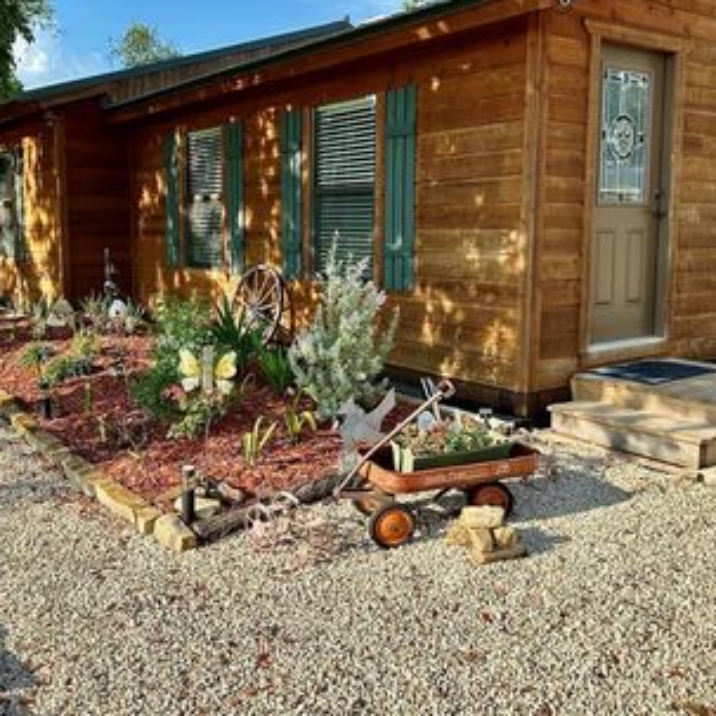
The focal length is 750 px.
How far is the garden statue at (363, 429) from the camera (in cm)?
345.3
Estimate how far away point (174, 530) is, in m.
3.211
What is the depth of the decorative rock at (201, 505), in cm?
336.1
